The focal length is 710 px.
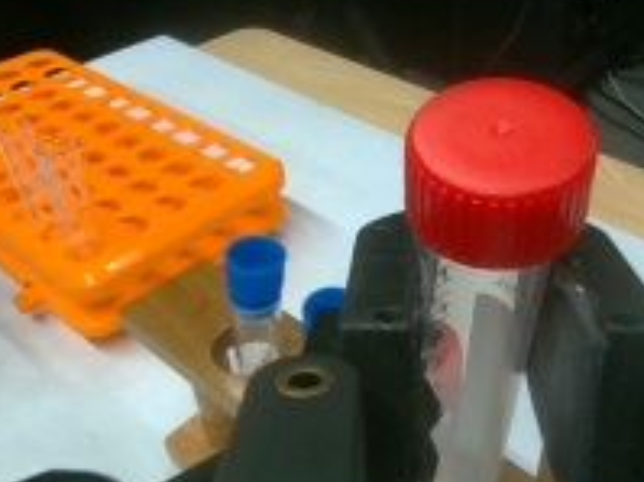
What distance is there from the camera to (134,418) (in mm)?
308

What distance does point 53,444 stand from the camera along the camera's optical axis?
0.303 metres

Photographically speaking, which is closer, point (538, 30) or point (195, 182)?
point (195, 182)

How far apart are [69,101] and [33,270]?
146 mm

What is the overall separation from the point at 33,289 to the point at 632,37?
191.8 cm

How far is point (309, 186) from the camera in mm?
435

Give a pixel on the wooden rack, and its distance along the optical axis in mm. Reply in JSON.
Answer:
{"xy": [211, 334], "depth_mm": 223}

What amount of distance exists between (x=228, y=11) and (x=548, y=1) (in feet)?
2.313

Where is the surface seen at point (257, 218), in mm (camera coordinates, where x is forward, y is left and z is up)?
(376, 32, 12)

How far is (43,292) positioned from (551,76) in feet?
4.956

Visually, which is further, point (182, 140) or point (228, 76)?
point (228, 76)

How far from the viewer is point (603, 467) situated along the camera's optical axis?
0.243 feet

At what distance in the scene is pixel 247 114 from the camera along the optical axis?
1.676 ft

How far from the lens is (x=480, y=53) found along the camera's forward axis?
158.0 cm

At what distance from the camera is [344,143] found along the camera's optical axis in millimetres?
470

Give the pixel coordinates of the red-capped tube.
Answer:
[493,273]

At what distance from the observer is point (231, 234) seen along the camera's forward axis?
0.365 meters

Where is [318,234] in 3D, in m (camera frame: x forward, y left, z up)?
(0.398, 0.000, 0.004)

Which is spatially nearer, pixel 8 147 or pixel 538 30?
pixel 8 147
